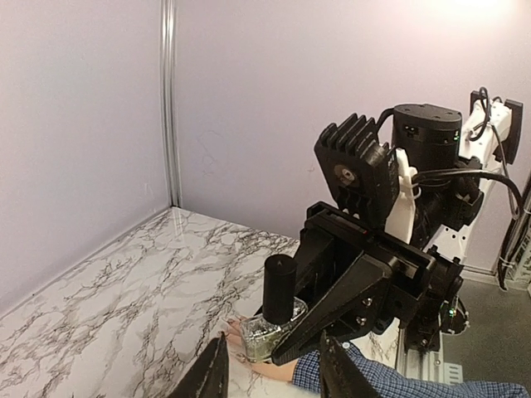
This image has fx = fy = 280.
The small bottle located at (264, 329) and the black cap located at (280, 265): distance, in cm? 4.0 centimetres.
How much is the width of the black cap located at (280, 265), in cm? 1.4 centimetres.
